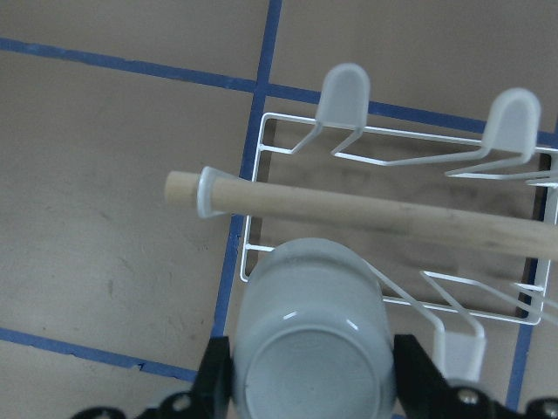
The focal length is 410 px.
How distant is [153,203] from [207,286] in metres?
0.080

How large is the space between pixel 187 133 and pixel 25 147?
13.7cm

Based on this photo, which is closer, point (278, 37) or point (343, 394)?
point (343, 394)

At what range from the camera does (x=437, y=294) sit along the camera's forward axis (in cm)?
31.8

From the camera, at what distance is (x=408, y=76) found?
318mm

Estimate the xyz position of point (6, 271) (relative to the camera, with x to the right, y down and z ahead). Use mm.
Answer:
(-231, 52, 339)

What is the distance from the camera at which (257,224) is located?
0.326 meters

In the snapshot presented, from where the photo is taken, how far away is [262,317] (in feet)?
0.471

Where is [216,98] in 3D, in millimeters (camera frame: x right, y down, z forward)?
(-52, -90, 327)

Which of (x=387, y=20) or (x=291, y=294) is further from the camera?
(x=387, y=20)

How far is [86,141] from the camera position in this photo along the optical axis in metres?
0.334

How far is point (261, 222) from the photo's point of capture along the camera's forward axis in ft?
1.070

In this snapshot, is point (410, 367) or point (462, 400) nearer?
point (462, 400)

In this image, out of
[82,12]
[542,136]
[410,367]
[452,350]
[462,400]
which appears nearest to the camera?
[462,400]

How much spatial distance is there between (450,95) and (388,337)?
235 mm

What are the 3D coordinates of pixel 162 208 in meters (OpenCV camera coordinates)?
(-0.096, -0.001, 0.331)

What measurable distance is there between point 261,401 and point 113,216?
0.240 metres

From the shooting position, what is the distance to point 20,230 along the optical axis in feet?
1.109

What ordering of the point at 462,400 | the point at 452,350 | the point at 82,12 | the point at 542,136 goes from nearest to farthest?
the point at 462,400 → the point at 452,350 → the point at 542,136 → the point at 82,12

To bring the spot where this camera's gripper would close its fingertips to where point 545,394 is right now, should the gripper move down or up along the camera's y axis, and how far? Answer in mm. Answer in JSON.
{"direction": "down", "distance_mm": 87}

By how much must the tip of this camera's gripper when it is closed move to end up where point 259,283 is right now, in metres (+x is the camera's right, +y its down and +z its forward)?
(-0.021, -0.026, 0.015)

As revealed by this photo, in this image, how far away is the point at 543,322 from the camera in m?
0.314

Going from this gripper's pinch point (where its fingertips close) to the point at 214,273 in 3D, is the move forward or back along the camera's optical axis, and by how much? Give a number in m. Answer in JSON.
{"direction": "forward", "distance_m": 0.169}

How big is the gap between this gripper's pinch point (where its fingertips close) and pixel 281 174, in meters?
0.186

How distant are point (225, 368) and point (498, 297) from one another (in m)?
0.258

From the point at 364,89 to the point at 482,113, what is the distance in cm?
19.7

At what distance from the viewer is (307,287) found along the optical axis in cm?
15.3
